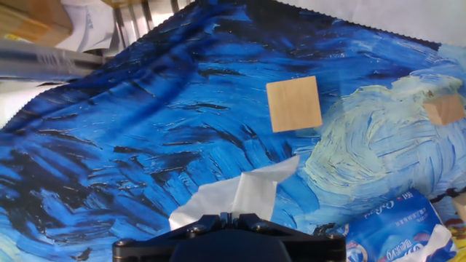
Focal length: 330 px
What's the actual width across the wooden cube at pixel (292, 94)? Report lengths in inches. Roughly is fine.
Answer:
2in
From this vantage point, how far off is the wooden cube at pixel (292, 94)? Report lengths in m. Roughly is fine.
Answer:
0.39m
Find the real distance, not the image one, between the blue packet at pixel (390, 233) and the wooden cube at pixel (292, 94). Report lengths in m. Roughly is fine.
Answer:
0.21m
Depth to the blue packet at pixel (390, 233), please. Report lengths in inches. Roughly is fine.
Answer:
16in
